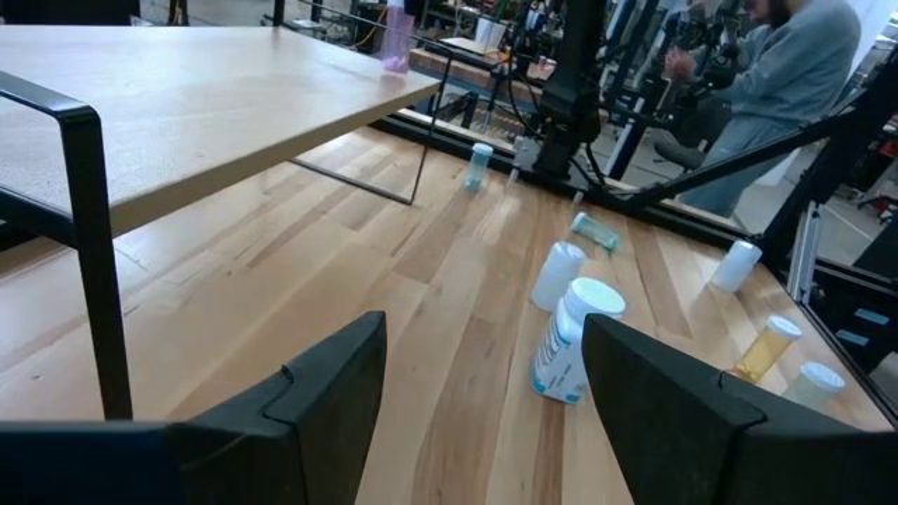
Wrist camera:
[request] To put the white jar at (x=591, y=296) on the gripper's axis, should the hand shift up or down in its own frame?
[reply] down
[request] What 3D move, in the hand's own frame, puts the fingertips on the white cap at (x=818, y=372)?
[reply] 27.1 centimeters right, 14.7 centimeters down and 19.9 centimeters forward
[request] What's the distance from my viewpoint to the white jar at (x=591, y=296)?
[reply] about 30.7 centimeters
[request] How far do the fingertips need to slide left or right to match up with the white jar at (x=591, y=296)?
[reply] 8.3 centimeters right
